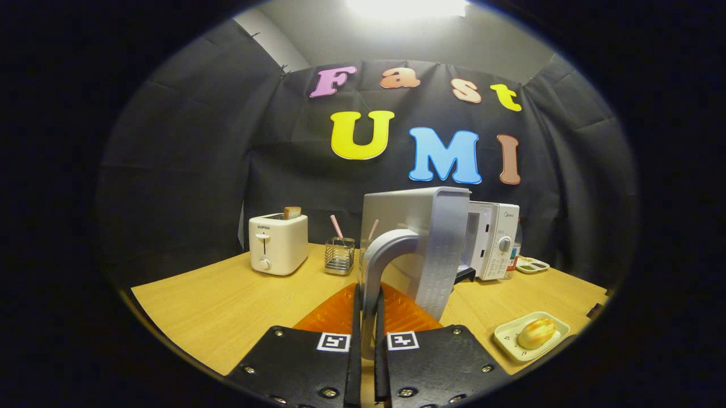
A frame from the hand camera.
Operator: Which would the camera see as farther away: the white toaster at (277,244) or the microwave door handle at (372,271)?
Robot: the white toaster
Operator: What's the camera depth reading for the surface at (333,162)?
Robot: approx. 80.4 centimetres
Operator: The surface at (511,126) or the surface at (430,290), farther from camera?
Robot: the surface at (511,126)
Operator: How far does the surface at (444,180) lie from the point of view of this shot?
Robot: approx. 74.7 centimetres
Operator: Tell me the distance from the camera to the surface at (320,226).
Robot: approx. 82.5 centimetres
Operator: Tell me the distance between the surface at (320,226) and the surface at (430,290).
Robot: approx. 75.6 centimetres
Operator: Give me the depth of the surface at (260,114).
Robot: approx. 79.7 centimetres
